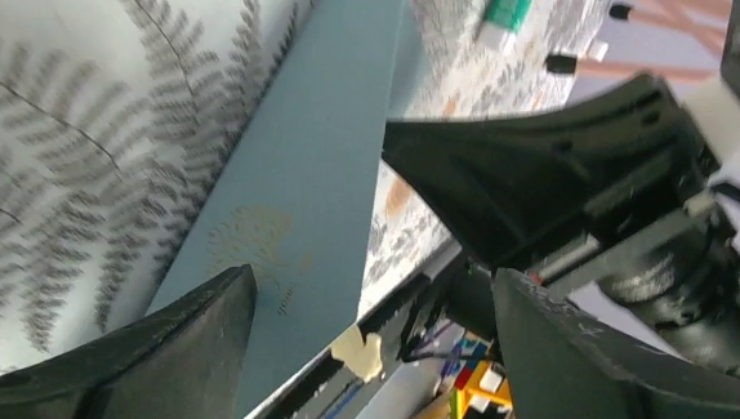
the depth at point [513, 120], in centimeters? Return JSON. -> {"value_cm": 23.7}
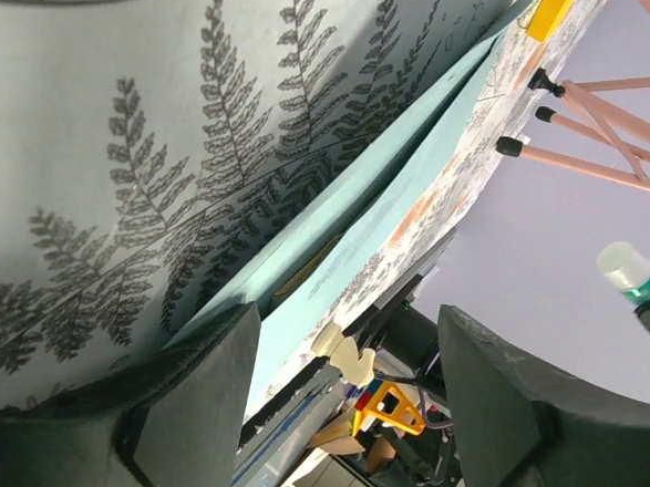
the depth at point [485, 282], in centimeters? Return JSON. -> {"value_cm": 84.8}
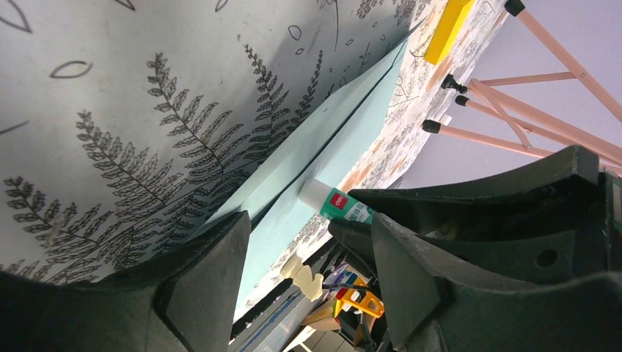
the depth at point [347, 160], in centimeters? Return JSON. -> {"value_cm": 24.4}
